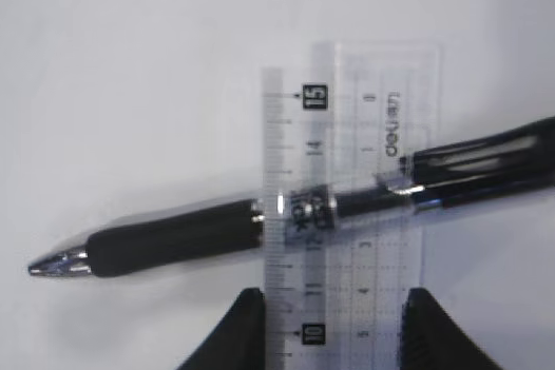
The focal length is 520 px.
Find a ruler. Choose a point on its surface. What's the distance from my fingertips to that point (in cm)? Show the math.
Where the fingertips would meet: pixel (331, 303), depth ≈ 12.1 cm
Ruler: pixel (345, 117), depth ≈ 11.4 cm
Forward = object depth - fingertip depth = 11.4 - 12.1 = -0.7 cm
Right of the fingertips ≈ 0.3 cm
Down from the fingertips ≈ -4.3 cm
Straight-line distance = √(forward² + right² + down²) = √((-0.7)² + 0.3² + (-4.3)²) = 4.4 cm
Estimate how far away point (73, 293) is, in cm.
13.1
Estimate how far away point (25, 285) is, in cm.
13.0
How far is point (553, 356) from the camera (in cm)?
13.6
